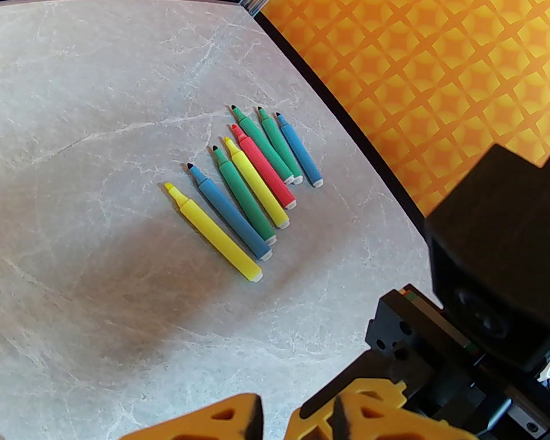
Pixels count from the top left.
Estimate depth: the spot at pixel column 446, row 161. 66.9 cm
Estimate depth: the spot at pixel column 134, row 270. 29.0 cm
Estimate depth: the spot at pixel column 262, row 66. 59.4 cm
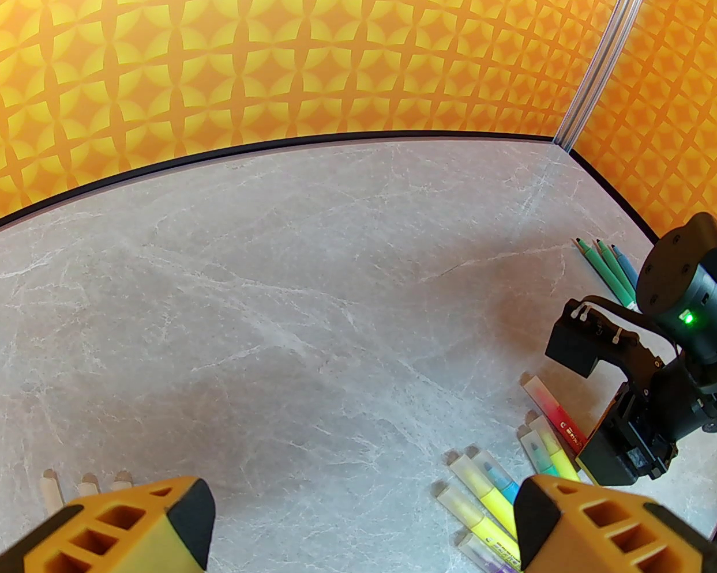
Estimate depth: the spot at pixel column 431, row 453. 26.2 cm
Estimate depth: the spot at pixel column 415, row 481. 24.6 cm
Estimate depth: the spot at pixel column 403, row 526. 22.3 cm
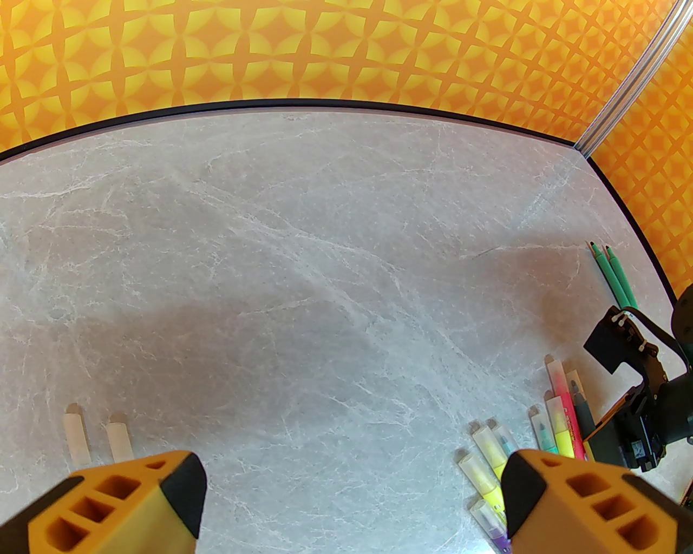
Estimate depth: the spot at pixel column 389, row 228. 34.4 cm
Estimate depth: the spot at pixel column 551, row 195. 47.9 cm
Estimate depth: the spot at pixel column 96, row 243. 25.7 cm
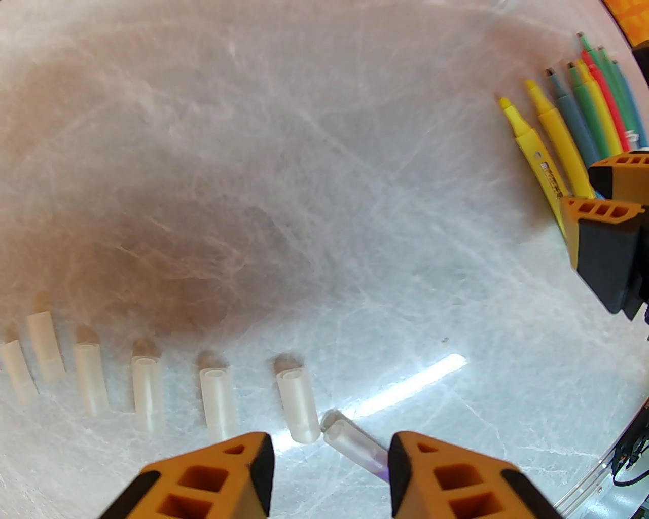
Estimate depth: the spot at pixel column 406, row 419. 17.3 cm
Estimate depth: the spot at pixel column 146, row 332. 14.5 cm
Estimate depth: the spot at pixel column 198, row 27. 14.1 cm
